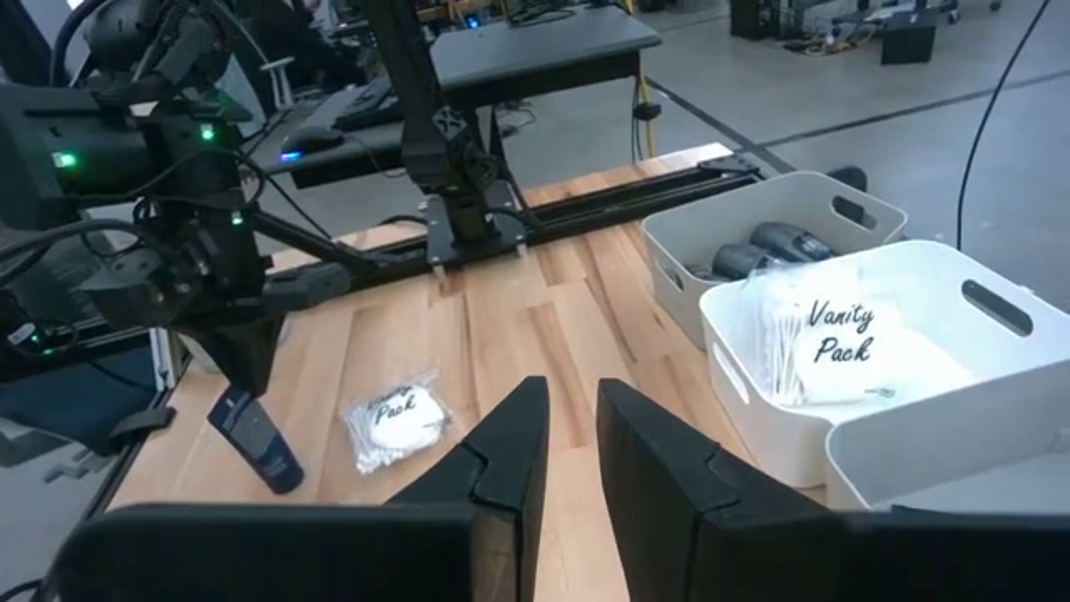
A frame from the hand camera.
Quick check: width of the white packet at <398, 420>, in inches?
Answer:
approx. 3.3 in
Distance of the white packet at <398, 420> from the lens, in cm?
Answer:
approx. 44.9 cm
